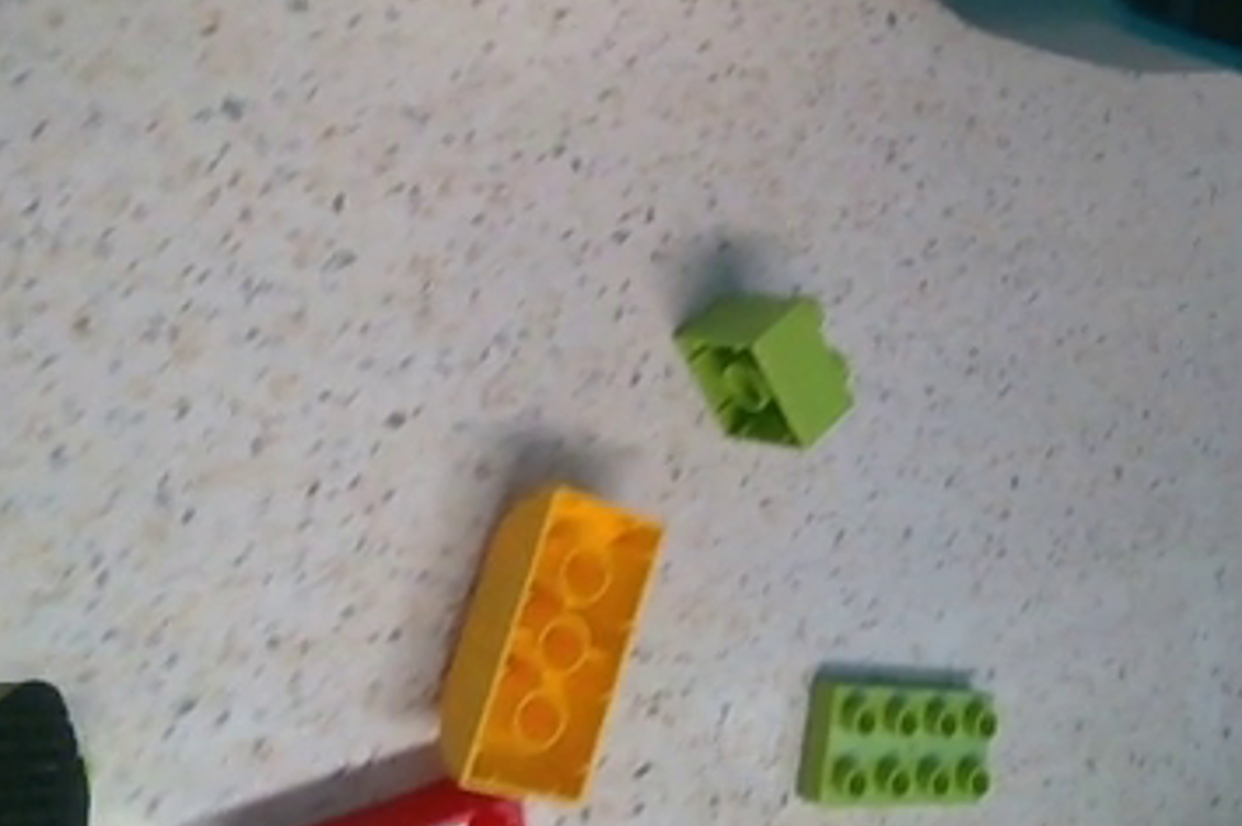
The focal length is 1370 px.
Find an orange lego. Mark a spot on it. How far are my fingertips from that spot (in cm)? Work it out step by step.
Where the fingertips would meet: at (693, 761), depth ~ 9.3 cm
Orange lego: at (554, 638), depth ~ 29.7 cm
Forward = object depth - fingertip depth = 29.7 - 9.3 = 20.4 cm
Right of the fingertips ~ -2.8 cm
Down from the fingertips ~ 4.8 cm
Total distance = sqrt(forward**2 + right**2 + down**2) = sqrt(20.4**2 + (-2.8)**2 + 4.8**2) = 21.1 cm
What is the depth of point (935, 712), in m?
0.374
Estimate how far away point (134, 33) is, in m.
0.264
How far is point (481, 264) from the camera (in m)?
0.308
